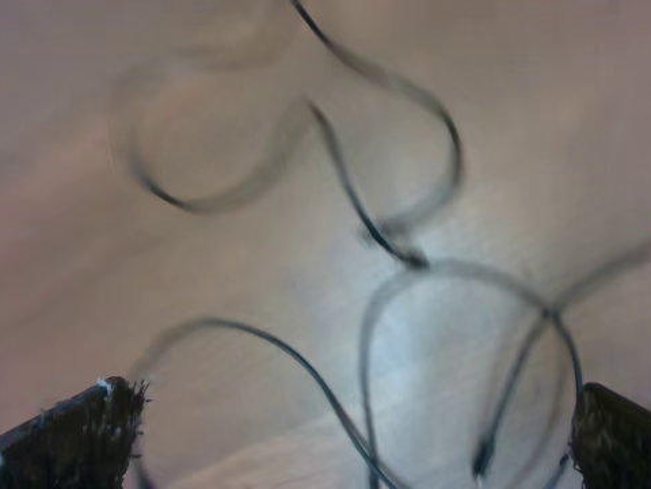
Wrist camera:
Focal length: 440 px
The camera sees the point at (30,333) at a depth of 46 cm.
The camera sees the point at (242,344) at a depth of 39 cm.
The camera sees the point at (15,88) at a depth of 43 cm.
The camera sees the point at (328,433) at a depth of 35 cm.
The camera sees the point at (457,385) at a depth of 33 cm.
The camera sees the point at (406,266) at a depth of 35 cm.
